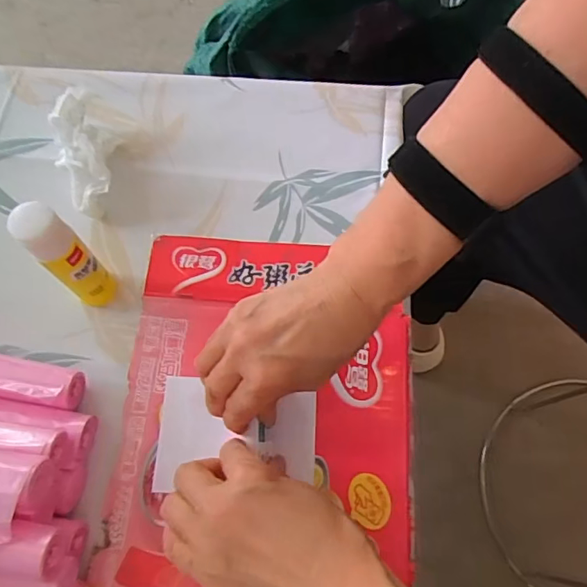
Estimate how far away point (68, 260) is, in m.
0.33
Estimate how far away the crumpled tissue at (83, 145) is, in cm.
42.7
